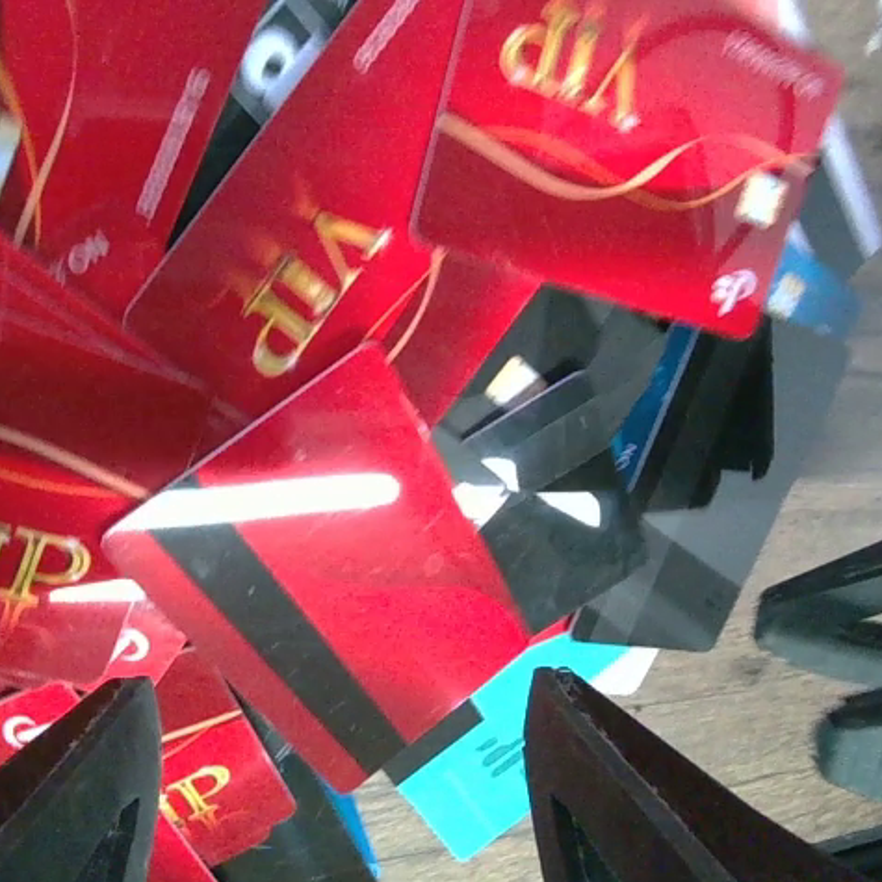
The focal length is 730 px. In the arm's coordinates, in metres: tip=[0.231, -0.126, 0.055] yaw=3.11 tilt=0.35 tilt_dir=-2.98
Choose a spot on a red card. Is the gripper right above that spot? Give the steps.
Red card: at (622, 153)
Spot straight below the gripper: (273, 581)
Offset right in the image ≈ 0.067 m
Offset up in the image ≈ 0.069 m
Image right, in the arm's axes = (cos(yaw), sin(yaw)) = (cos(3.11), sin(3.11)) = (-1.000, 0.032)
Image up, in the arm's axes = (-sin(yaw), cos(yaw)) = (-0.032, -1.000)
Move = offset right × image right + offset up × image up = 0.067 × (-1.000, 0.032) + 0.069 × (-0.032, -1.000) = (-0.069, -0.067) m
Goal = tip + move = (0.231, -0.126) + (-0.069, -0.067) = (0.162, -0.193) m
Length of the move = √((-0.069)² + (-0.067)²) = 0.096 m
Lined up (within 0.02 m)? 0.096 ≥ 0.02, so no
